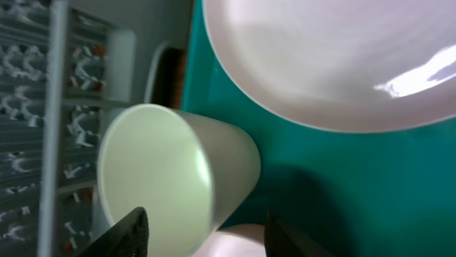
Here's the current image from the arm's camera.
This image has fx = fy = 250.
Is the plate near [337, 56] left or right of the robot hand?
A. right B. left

A. right

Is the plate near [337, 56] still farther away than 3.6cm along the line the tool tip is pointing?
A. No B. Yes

B. Yes

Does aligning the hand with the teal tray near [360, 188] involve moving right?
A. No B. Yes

B. Yes

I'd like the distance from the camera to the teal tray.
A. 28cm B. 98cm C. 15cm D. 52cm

C. 15cm

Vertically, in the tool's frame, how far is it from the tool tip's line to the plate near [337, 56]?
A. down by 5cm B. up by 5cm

B. up by 5cm

